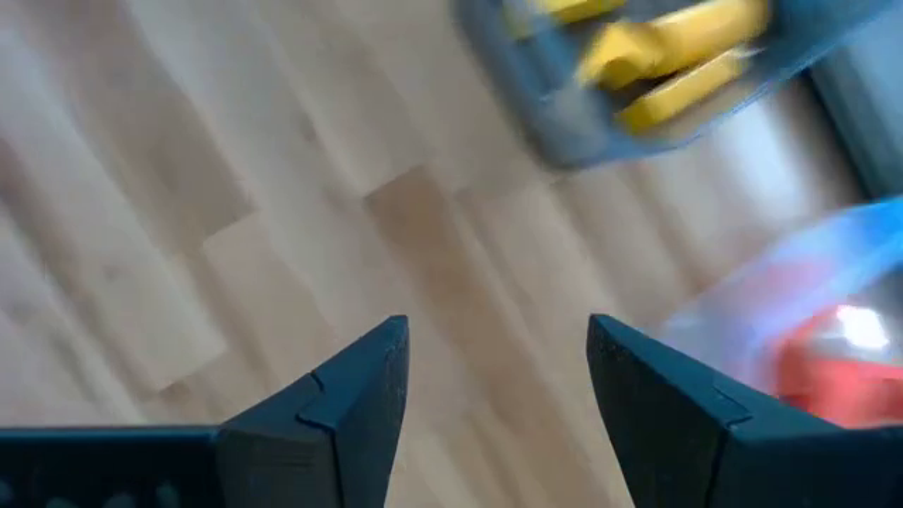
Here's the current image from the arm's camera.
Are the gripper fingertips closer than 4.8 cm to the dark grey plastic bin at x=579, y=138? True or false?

false

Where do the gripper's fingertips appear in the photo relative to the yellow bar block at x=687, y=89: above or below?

below

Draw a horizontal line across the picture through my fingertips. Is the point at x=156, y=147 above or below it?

above

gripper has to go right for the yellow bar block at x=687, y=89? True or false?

true

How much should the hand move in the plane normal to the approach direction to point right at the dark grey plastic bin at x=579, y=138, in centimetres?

right by 4.1 cm, up by 3.3 cm

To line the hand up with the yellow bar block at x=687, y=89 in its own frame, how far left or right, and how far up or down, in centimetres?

right by 10.9 cm, up by 5.4 cm

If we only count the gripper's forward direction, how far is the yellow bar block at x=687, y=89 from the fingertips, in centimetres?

16.0 cm

